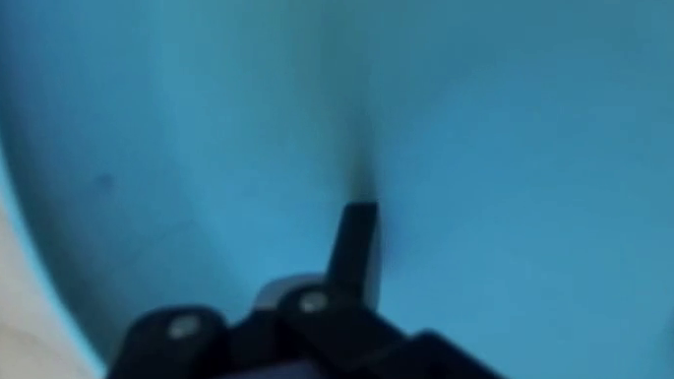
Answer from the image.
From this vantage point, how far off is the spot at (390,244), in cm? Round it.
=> 16 cm, roughly.
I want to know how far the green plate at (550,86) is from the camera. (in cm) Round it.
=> 16 cm from the camera.
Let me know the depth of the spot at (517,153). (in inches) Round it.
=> Close to 6 in.
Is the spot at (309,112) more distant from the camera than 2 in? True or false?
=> true
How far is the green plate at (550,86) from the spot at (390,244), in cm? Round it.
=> About 5 cm.
